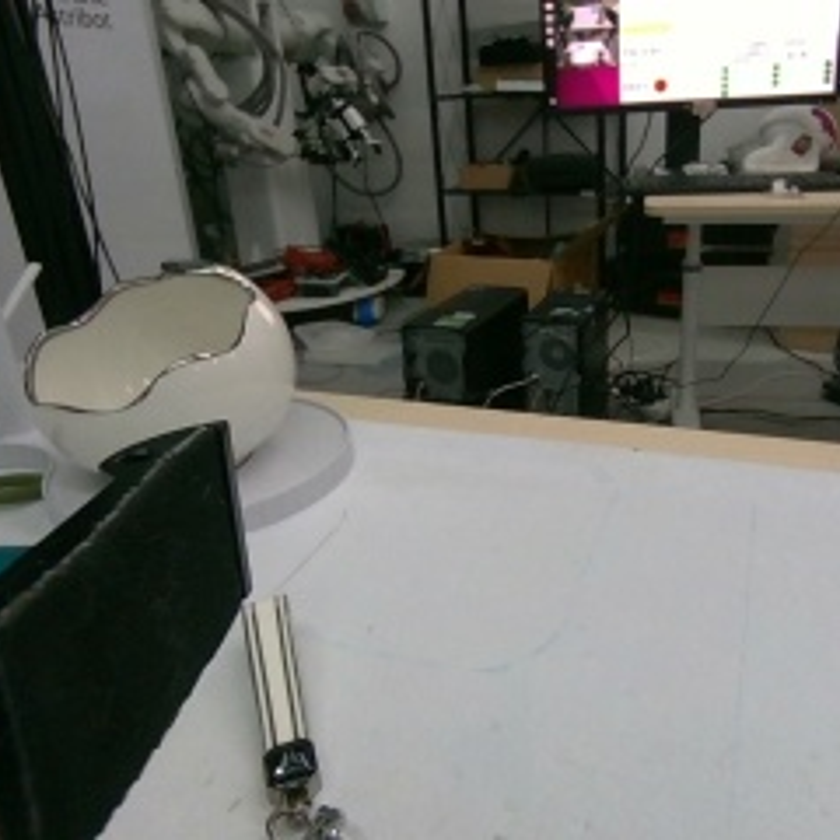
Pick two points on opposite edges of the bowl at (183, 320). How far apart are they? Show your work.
True size ~ 13.5 cm
Opposite edges: (25, 373), (291, 360)
Size in pixels = sqrt((291 - 25)**2 + (373 - 360)**2) = 266 px
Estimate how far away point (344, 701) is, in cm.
27.6
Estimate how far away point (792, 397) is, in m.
2.167
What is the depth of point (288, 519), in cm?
39.4
